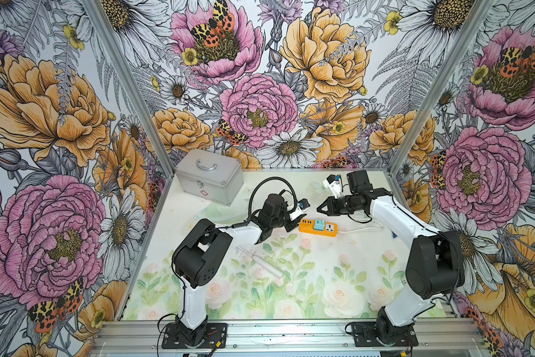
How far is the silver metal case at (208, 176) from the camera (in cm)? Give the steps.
Physical span: about 20.6 cm
Opposite edges: (205, 198), (212, 154)
Span in the image = sqrt((212 - 205)^2 + (198 - 154)^2) = 45 px
Focal length: about 230 px
Depth = focal length * physical span / span in the image = 230 * 20.6 / 45 = 105.3 cm
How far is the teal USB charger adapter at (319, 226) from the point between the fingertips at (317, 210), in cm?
8.6
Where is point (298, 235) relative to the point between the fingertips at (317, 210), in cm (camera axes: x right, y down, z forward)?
-6.1, 11.4, 9.7
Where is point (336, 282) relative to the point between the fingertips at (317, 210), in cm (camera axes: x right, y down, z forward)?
6.6, 26.3, -2.4
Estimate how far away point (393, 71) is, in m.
0.891
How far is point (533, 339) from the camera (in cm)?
60.6
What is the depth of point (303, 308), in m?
0.811
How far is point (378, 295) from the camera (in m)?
0.838
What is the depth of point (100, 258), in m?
0.769
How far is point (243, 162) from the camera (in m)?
1.242
